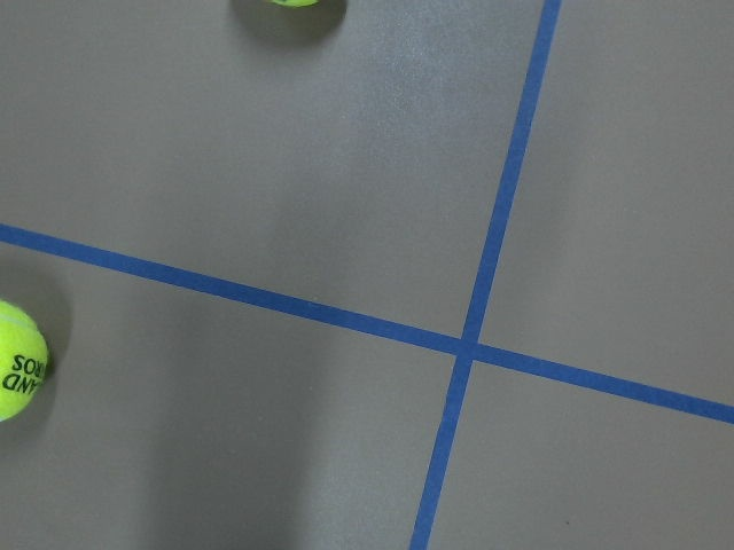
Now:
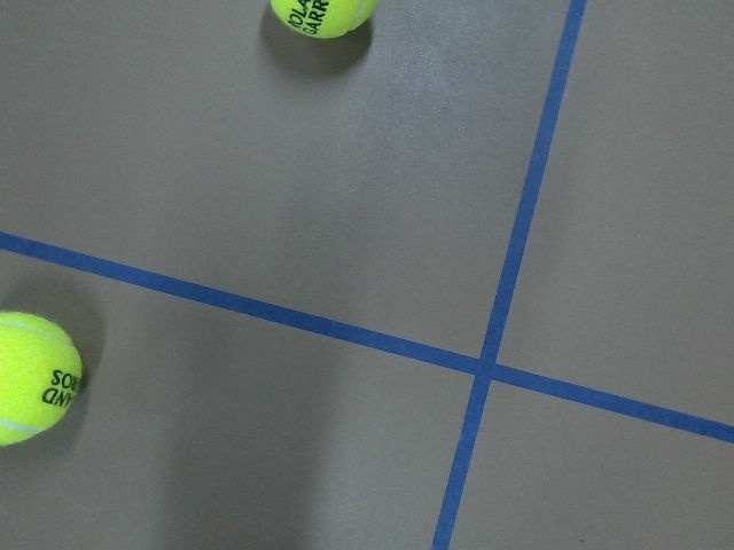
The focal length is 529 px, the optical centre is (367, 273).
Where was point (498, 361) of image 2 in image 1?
[480, 341]
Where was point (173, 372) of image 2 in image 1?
[145, 357]
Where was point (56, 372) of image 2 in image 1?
[18, 358]
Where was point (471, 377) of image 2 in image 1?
[453, 358]
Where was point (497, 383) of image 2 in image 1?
[479, 363]
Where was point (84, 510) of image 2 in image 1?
[54, 500]
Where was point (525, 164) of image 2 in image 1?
[507, 137]
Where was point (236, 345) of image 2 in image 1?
[210, 328]
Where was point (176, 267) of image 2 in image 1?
[145, 248]
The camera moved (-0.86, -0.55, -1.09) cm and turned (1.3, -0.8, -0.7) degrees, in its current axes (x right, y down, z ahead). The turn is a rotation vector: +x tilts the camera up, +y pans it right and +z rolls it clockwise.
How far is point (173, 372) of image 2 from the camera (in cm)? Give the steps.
In image 1: (145, 357)
Lens distortion: small
With the camera's turn undone = (145, 357) rotated by (-1.3, 0.8, 0.7) degrees = (152, 366)
Parallax in x = 152 - 173 = -21 px
Pixels from centre = 152 - 367 = -215 px
Depth = (focal length × move right - pixels from centre × move ahead) / parallax = (529 × (-0.86) - (-215) × (-1.09)) / (-21) = (-454.94 - 234.35) / (-21) = -689.29 / (-21) = 32.8 cm
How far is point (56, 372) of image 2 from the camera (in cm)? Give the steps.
In image 1: (18, 358)
Lens distortion: small
With the camera's turn undone = (18, 358) rotated by (-1.3, 0.8, 0.7) degrees = (26, 365)
Parallax in x = 26 - 56 = -30 px
Pixels from centre = 26 - 367 = -341 px
Depth = (focal length × move right - pixels from centre × move ahead) / parallax = (529 × (-0.86) - (-341) × (-1.09)) / (-30) = (-454.94 - 371.69) / (-30) = -826.63 / (-30) = 27.6 cm
